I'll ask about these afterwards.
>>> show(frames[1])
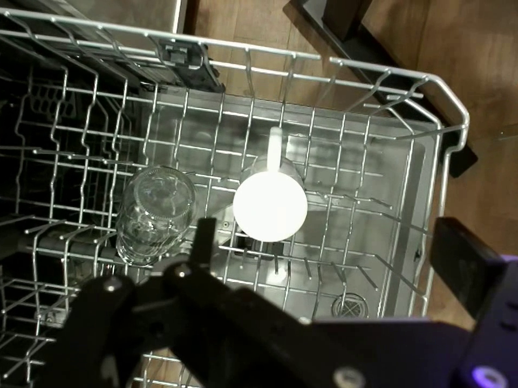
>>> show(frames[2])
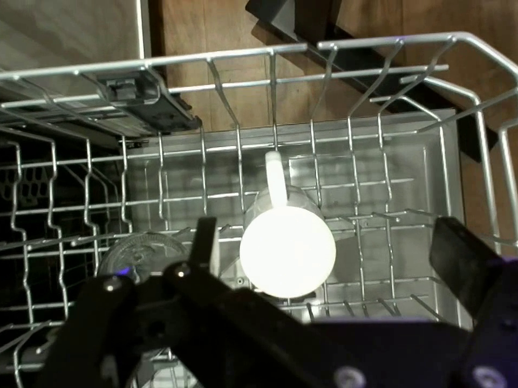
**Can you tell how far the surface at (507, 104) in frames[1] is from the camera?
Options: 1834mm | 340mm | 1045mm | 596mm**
1045mm

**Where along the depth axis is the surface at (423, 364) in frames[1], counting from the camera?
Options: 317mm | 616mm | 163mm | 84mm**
84mm

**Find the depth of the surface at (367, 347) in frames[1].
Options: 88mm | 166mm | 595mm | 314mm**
88mm

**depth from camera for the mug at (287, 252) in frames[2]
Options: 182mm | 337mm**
337mm

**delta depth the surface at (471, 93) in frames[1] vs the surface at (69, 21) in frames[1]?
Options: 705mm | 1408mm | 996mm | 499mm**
705mm

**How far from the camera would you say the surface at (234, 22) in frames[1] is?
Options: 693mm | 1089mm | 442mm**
1089mm

